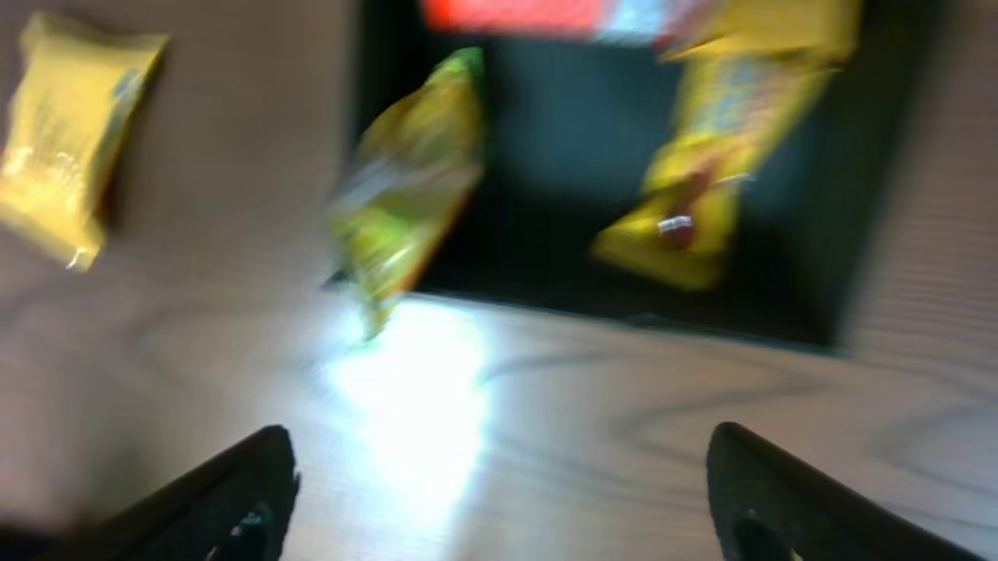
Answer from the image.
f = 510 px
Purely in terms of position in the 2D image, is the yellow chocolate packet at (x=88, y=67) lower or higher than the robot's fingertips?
Higher
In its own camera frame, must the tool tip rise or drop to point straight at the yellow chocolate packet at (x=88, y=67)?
Up
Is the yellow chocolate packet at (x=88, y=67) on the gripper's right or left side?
Left
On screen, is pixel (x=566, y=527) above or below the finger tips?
Below
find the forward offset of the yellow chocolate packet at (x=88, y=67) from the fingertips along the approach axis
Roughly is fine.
19 centimeters
